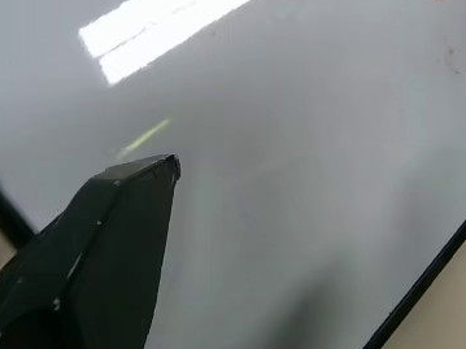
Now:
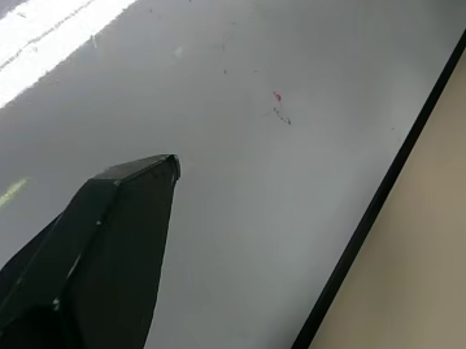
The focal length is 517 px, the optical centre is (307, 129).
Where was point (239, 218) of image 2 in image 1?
[401, 149]
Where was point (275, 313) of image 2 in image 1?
[419, 235]
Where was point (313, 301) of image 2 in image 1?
[450, 234]
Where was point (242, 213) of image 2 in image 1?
[403, 146]
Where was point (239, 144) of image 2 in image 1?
[408, 89]
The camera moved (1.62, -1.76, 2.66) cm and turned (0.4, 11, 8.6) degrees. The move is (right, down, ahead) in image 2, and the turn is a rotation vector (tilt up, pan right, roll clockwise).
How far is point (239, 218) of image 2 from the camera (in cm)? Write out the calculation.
In image 1: (401, 149)
Lens distortion: small
Corrected for the turn = (401, 149) rotated by (-0.4, -11, -8.6) degrees = (303, 146)
Shift in y = 146 - 218 = -72 px
Pixels from centre = 146 - 129 = 17 px
Depth = (focal length * move down - pixels from centre * move ahead) / shift = (517 * (-1.76) - 17 * 2.66) / (-72) = (-909.92 - 45.22) / (-72) = -955.14 / (-72) = 13.3 cm
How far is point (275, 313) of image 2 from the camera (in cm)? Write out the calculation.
In image 1: (419, 235)
Lens distortion: small
Corrected for the turn = (419, 235) rotated by (-0.4, -11, -8.6) degrees = (333, 226)
Shift in y = 226 - 313 = -87 px
Pixels from centre = 226 - 129 = 97 px
Depth = (focal length * move down - pixels from centre * move ahead) / shift = (517 * (-1.76) - 97 * 2.66) / (-87) = (-909.92 - 258.02) / (-87) = -1167.94 / (-87) = 13.4 cm
